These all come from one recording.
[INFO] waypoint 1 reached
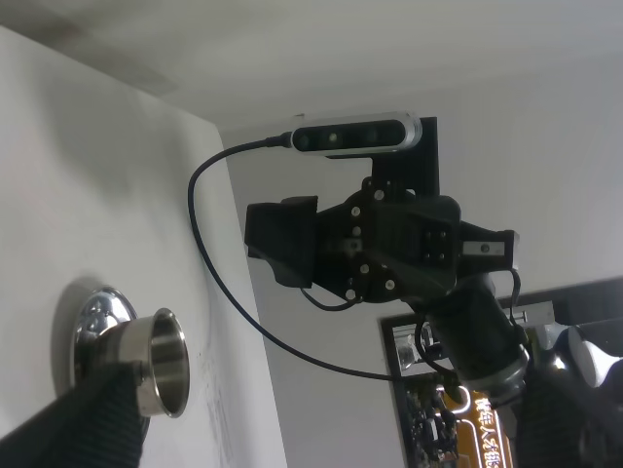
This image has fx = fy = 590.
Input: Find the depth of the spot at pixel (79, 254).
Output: Roughly 33 cm
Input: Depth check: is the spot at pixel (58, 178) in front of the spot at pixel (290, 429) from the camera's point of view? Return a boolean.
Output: True
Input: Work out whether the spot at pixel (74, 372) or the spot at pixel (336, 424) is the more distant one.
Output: The spot at pixel (336, 424)
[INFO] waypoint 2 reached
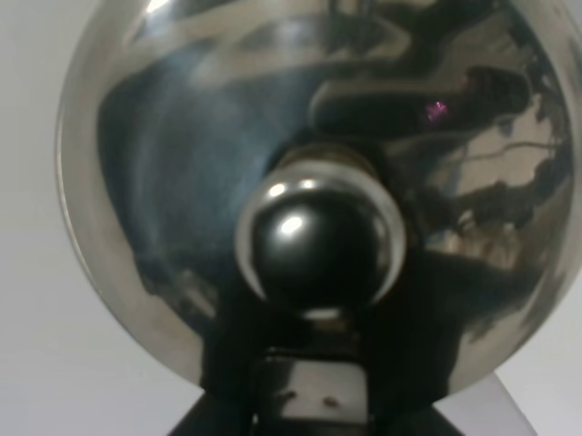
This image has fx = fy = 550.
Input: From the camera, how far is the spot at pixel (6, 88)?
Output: Roughly 28 cm
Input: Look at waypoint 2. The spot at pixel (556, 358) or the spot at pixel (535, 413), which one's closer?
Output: The spot at pixel (556, 358)
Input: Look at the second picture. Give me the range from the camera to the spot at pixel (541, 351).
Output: Roughly 30 cm
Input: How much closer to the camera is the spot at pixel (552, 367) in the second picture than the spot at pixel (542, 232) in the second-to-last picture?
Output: 63 cm
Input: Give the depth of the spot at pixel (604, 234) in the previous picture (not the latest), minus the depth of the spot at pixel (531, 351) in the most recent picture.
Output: 62 cm
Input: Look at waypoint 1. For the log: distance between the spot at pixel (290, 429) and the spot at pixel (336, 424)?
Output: Roughly 7 cm
